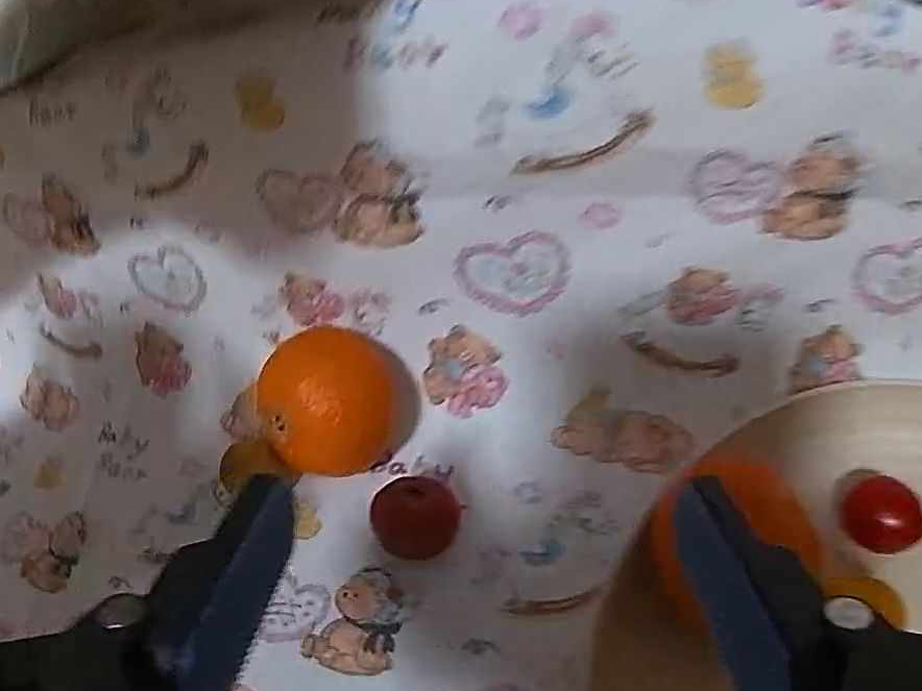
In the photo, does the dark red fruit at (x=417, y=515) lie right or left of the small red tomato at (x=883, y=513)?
left

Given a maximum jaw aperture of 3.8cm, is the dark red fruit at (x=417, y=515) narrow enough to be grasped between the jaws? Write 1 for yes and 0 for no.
1

